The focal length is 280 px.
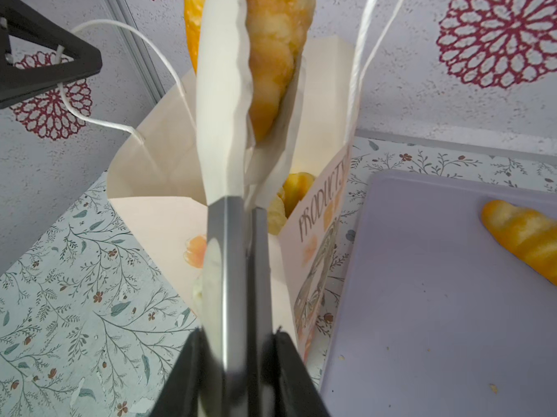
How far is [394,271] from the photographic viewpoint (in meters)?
0.387

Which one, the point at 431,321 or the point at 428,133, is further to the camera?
the point at 428,133

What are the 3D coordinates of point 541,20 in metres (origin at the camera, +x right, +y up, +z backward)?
(0.331, 0.227, -0.390)

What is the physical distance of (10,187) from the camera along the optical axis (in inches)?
19.52

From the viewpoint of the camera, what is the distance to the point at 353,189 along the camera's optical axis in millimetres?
481

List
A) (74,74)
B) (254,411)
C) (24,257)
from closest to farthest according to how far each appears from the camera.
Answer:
(254,411), (74,74), (24,257)

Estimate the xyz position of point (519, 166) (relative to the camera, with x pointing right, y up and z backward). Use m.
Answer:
(0.355, 0.062, -0.468)

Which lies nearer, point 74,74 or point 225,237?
point 225,237

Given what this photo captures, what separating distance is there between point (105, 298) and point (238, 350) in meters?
0.441

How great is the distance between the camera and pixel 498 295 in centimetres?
36.1

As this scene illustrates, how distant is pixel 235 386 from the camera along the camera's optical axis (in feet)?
0.254

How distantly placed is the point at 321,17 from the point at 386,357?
1.578 feet

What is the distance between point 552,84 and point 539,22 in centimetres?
8.9

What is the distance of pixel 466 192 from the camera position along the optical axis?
1.464ft

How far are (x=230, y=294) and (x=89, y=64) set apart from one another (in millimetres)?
219

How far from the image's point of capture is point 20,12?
152mm

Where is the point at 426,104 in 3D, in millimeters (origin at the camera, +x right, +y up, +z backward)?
(255, 174, -518)

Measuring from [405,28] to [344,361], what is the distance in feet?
1.483

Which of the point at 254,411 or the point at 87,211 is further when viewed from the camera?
the point at 87,211

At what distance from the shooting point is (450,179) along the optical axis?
18.11 inches

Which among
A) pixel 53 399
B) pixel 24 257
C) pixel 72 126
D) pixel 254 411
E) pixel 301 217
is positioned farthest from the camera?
pixel 72 126

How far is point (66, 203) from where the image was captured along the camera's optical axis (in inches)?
23.97

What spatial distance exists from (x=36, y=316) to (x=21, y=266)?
0.426 feet
